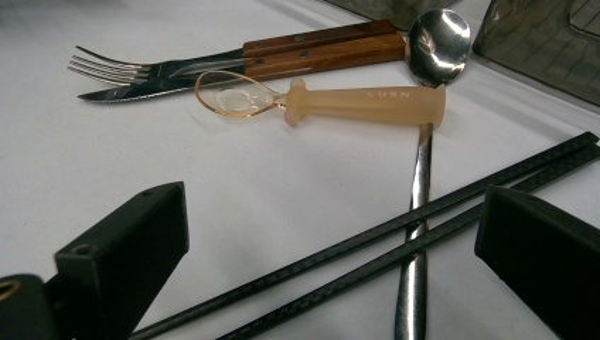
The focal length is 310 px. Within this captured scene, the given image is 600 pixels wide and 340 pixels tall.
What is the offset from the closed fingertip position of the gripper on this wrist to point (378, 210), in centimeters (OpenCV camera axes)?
(2.5, 1.1, 1.9)

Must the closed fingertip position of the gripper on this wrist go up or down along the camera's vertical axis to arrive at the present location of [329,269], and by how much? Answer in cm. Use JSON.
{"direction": "down", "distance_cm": 3.2}

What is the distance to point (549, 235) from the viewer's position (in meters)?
0.07

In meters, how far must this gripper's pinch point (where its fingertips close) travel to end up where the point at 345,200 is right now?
0.03

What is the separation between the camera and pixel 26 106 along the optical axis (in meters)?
0.20

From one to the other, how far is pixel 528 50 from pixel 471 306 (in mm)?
134

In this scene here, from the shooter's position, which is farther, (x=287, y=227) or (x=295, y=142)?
(x=295, y=142)

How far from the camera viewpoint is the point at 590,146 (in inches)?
5.38

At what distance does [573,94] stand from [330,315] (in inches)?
6.43

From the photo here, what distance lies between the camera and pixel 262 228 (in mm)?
131

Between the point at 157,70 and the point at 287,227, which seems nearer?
the point at 287,227

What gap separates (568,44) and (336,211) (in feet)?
0.45

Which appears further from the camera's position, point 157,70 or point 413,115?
point 157,70

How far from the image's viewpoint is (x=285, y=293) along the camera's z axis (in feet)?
0.38

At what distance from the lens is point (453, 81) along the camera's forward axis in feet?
0.57

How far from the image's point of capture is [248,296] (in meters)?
0.12

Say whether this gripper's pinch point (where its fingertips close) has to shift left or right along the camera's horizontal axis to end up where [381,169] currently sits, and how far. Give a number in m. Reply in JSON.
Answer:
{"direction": "right", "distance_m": 0.029}

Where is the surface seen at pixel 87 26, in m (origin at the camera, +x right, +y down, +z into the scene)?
(-0.177, -0.120, 0.254)

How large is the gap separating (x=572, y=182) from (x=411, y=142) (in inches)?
2.71

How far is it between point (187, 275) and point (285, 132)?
0.08 meters

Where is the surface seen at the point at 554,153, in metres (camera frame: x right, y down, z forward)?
(0.114, -0.007, 0.137)

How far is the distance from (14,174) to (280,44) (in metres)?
0.17

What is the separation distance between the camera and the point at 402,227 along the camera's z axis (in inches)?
4.97

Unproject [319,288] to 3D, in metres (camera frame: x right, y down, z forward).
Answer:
(0.007, 0.044, 0.114)

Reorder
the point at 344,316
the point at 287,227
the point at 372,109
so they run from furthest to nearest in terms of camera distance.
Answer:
the point at 372,109 > the point at 287,227 > the point at 344,316

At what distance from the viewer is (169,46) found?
22.2 cm

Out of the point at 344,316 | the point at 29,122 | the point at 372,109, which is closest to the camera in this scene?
the point at 344,316
